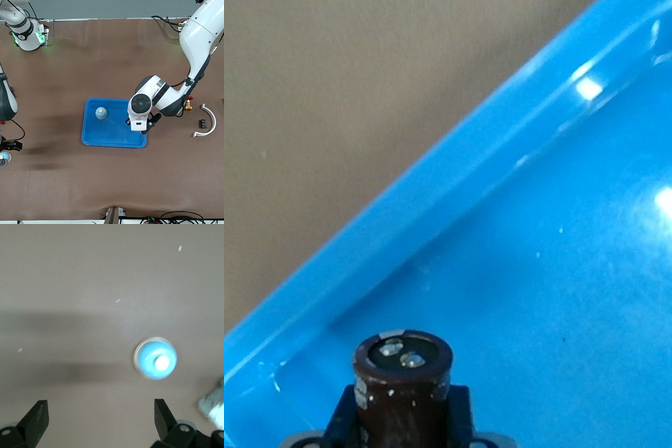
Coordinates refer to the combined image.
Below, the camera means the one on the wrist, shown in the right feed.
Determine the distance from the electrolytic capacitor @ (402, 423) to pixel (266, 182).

Roughly 4.7 inches.

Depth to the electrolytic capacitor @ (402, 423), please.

That's 4.8 inches.

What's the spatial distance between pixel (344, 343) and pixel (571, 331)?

I'd say 3.7 inches.

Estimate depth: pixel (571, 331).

Roughly 7.1 inches.

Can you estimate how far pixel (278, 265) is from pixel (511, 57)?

Roughly 4.9 inches in a straight line.

